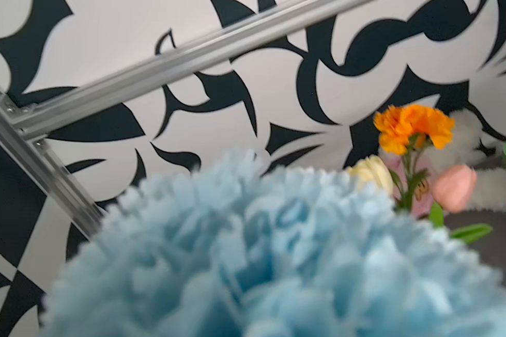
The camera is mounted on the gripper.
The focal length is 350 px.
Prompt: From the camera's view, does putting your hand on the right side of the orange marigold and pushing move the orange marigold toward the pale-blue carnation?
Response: yes

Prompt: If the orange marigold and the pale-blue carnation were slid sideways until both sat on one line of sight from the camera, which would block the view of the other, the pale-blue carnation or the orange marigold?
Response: the pale-blue carnation

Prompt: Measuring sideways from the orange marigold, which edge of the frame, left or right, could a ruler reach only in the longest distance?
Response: left

